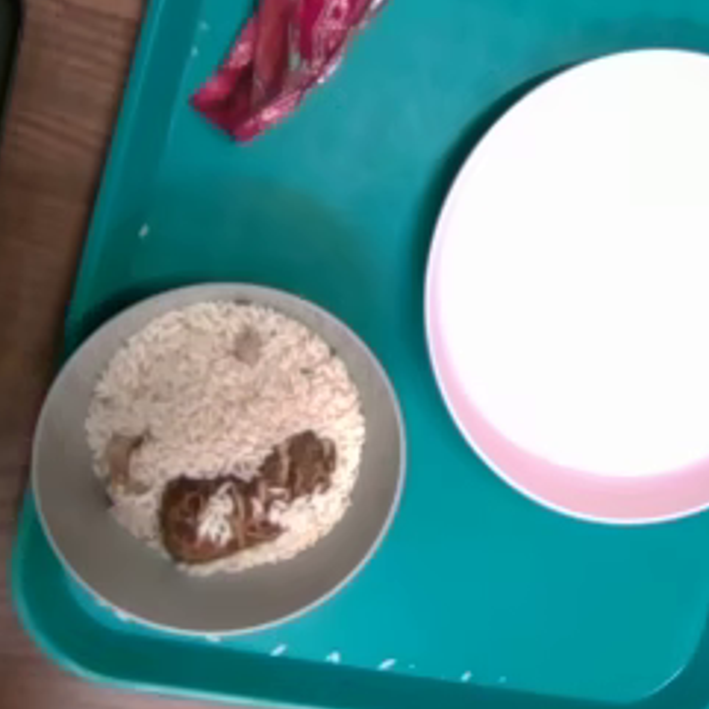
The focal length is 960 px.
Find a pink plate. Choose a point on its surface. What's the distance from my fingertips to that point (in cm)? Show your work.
Where the fingertips would meet: at (435, 605), depth ≈ 9.5 cm
Pink plate: at (648, 233), depth ≈ 38.7 cm
Forward = object depth - fingertip depth = 38.7 - 9.5 = 29.2 cm
Right of the fingertips ≈ 8.3 cm
Down from the fingertips ≈ -4.7 cm
Straight-line distance = sqrt(forward^2 + right^2 + down^2) = sqrt(29.2^2 + 8.3^2 + (-4.7)^2) = 30.7 cm
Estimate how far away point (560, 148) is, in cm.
37.1
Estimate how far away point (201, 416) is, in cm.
33.8
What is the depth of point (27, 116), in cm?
33.0
